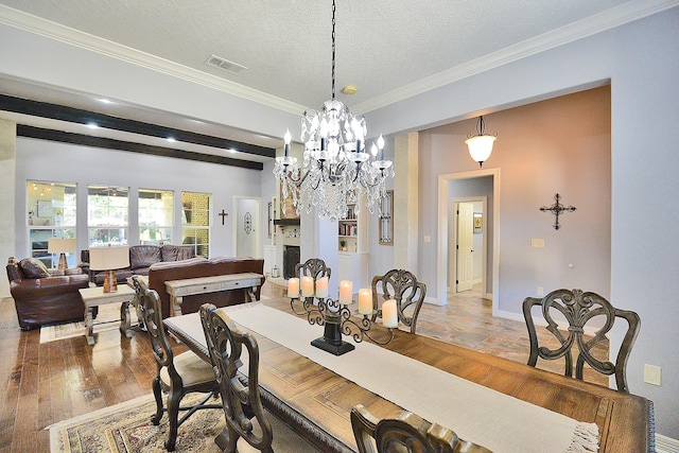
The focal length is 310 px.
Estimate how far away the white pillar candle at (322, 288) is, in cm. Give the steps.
Endpoints: (322, 277), (321, 298)
True span ≈ 13.5 cm
Span in the image = √((322 − 321)² + (298 − 277)²) = 21 px
Depth = focal length × true span / span in the image = 310 × 13.5 / 21 = 199.3 cm
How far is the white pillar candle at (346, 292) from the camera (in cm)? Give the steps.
Endpoints: (345, 280), (345, 305)
True span ≈ 14.8 cm
Span in the image = 305 − 280 = 25 px
Depth = focal length × true span / span in the image = 310 × 14.8 / 25 = 183.5 cm
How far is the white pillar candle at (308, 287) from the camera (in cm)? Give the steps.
Endpoints: (307, 275), (308, 297)
True span ≈ 13.9 cm
Span in the image = √((308 − 307)² + (297 − 275)²) = 22 px
Depth = focal length × true span / span in the image = 310 × 13.9 / 22 = 195.9 cm
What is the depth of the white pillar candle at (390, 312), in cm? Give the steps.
Endpoints: (388, 299), (390, 328)
True span ≈ 15.2 cm
Span in the image = √((390 − 388)² + (328 − 299)²) = 29 px
Depth = focal length × true span / span in the image = 310 × 15.2 / 29 = 162.5 cm
